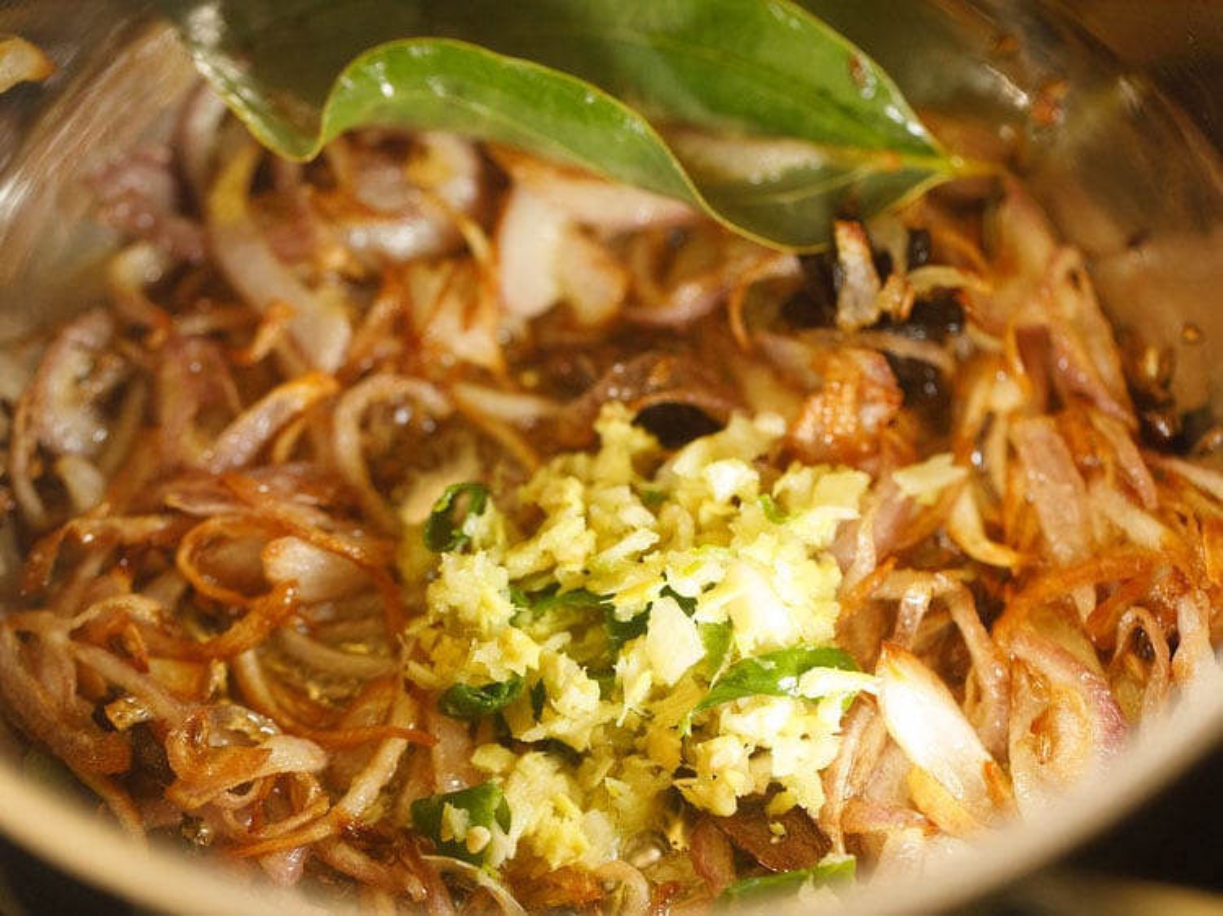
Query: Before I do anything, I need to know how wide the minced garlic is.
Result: 5.7cm or so.
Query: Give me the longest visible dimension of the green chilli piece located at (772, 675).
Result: close to 2.0cm
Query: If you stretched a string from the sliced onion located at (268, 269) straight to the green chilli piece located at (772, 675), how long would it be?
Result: Just about 9.3cm.
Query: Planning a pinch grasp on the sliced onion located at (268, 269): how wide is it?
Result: 0.7cm wide.
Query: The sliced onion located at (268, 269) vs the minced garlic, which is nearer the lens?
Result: The minced garlic.
